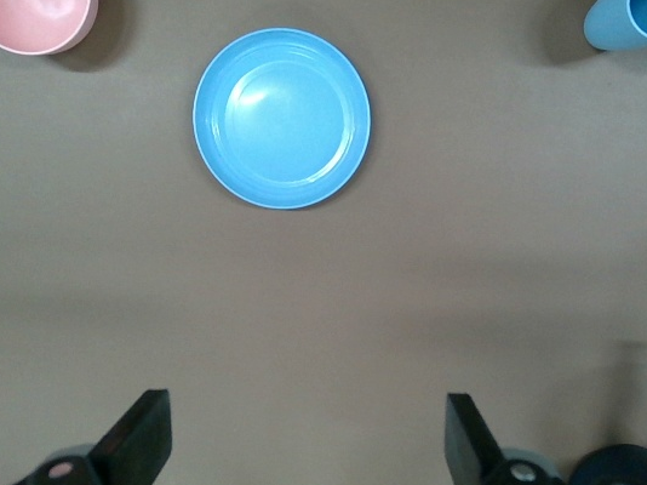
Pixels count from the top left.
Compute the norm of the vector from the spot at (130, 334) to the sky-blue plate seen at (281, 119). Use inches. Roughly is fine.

Around 13 inches, point to point.

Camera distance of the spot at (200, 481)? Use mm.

Around 641 millimetres.

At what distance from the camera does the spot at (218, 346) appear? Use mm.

Roughly 603 millimetres.

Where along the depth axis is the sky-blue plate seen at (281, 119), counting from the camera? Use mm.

Close to 542 millimetres.

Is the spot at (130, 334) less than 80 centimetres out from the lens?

yep

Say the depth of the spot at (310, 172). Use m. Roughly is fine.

Roughly 0.55 metres from the viewpoint.

